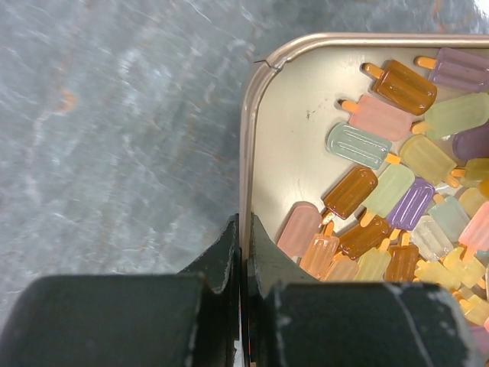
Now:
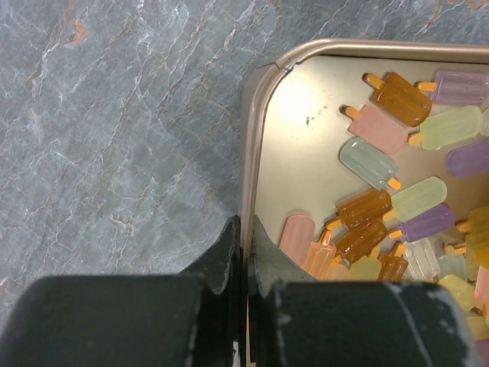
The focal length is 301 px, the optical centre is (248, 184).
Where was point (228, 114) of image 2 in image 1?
[216, 161]
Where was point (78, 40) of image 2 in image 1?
[68, 107]
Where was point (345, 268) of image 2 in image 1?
hidden
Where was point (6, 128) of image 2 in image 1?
[4, 195]
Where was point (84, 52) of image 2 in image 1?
[75, 118]
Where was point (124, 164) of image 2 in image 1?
[122, 218]
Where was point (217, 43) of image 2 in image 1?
[199, 98]
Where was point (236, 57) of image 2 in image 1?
[218, 109]
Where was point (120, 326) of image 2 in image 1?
on the gripper
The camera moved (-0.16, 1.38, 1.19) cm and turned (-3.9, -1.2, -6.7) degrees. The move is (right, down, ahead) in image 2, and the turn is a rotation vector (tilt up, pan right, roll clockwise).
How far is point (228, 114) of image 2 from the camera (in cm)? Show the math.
Match in image 1: (216, 161)
Lens distortion: small
With the camera's turn undone = (216, 161) rotated by (3.9, 1.2, 6.7) degrees = (226, 137)
Disparity in y = 137 − 114 = 23 px
Pixels from centre = 137 − 184 = -47 px
Depth = (focal length × move down − pixels from centre × move ahead) ÷ disparity = (301 × 1.38 − (-47) × 1.19) ÷ 23 = (415.38 − (-55.93)) ÷ 23 = 471.31 ÷ 23 = 20.5 cm
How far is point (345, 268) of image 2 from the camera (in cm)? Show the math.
Match in image 1: hidden, so can't triangulate
Depth by eye ≈ 17.9 cm
